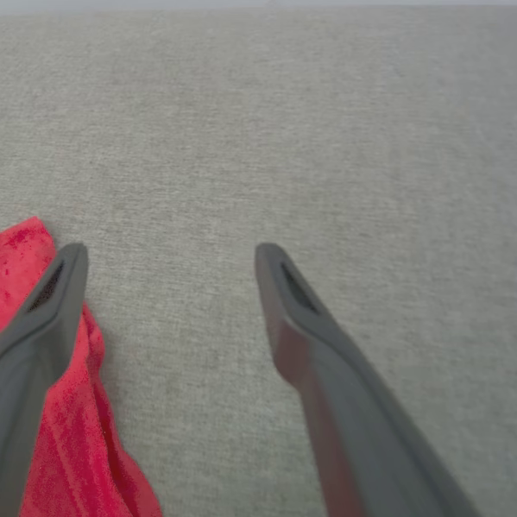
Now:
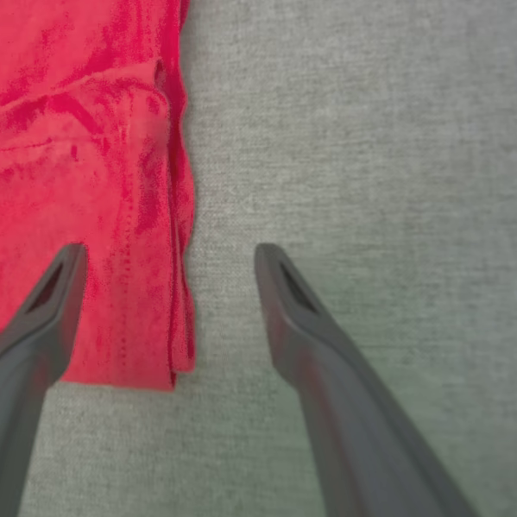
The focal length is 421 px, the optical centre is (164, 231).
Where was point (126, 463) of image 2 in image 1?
out of view
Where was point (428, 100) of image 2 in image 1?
hidden
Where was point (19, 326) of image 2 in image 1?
on the gripper
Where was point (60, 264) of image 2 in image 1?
on the gripper
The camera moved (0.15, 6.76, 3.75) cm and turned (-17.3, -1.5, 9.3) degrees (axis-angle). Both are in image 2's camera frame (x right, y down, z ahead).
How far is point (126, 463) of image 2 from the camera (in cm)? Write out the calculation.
Match in image 1: out of view, so can't triangulate
Depth by eye ≈ 12.7 cm
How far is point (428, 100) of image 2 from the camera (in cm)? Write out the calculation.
Match in image 1: hidden, so can't triangulate
Depth by eye ≈ 12.3 cm
